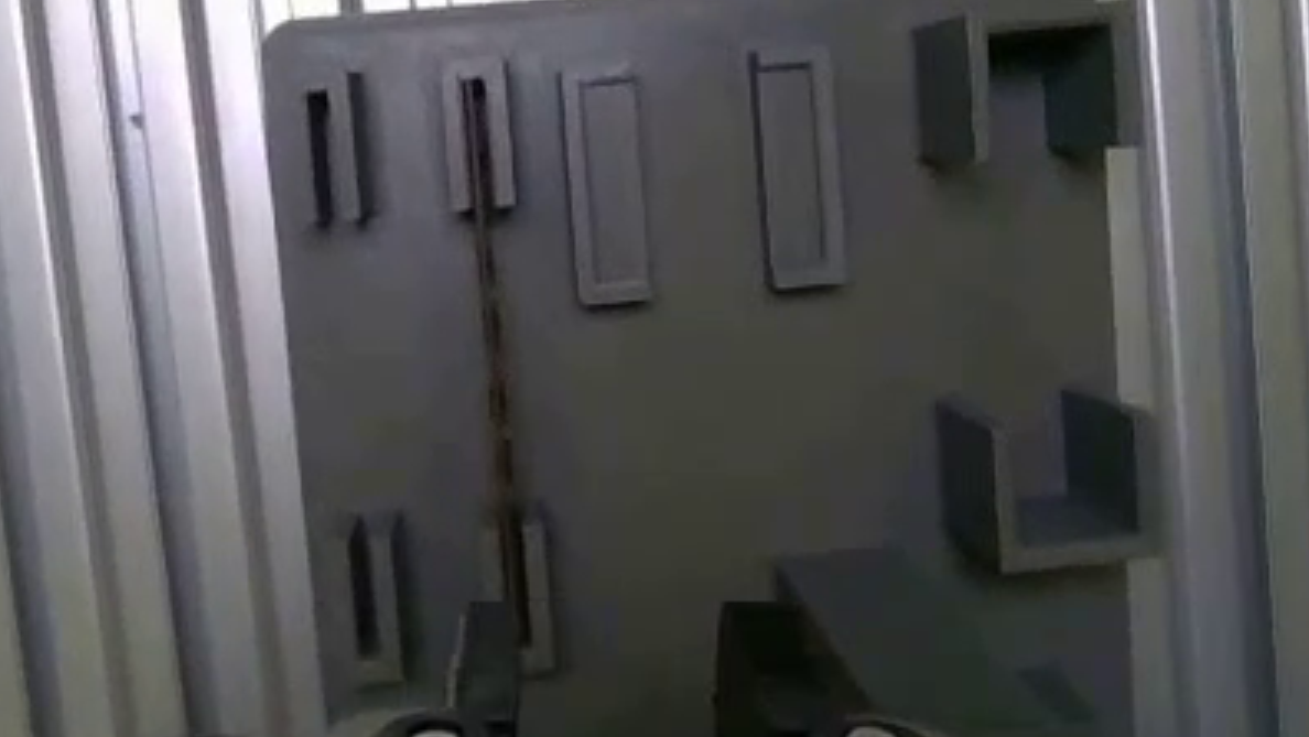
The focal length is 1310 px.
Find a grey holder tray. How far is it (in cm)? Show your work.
Location: (801, 213)
Opposite edges: (303, 446), (1113, 374)
Size in the image = sqrt((1113 - 303)^2 + (446 - 374)^2) = 813 px
True size: about 20.4 cm
Depth = focal length * true size / size in the image = 1310 * 20.4 / 813 = 32.9 cm
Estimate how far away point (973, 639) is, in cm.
26.2
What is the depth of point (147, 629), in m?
0.33
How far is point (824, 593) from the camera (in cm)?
29.8
